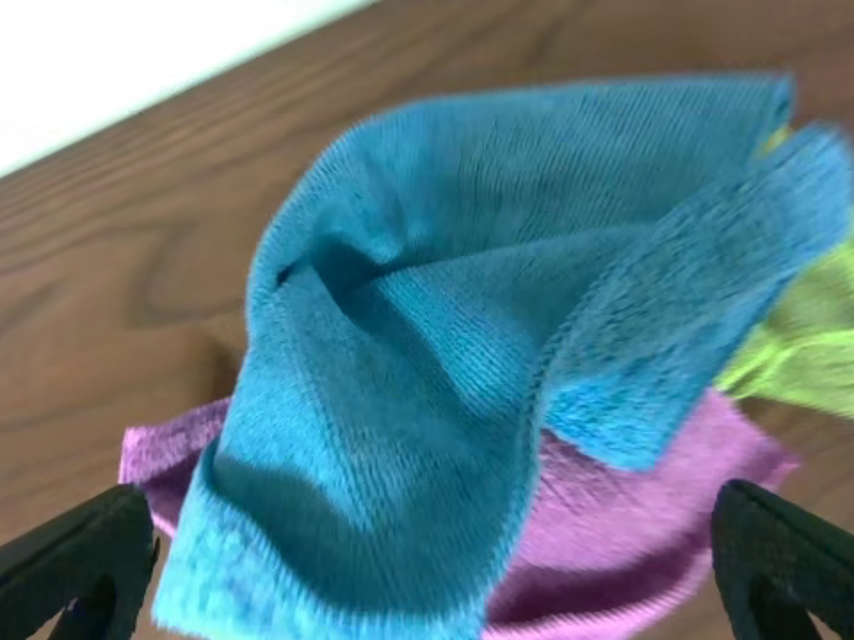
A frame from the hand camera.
My fingers vs the blue cloth seen at column 536, row 248: how far apart, left to right? -> right: 1.3 in
How far away along the pointing direction is the blue cloth seen at column 536, row 248 from the gripper fingertips? -> approx. 3.6 in
camera image wise should i go up or down to be aiming at the blue cloth seen at column 536, row 248 -> up
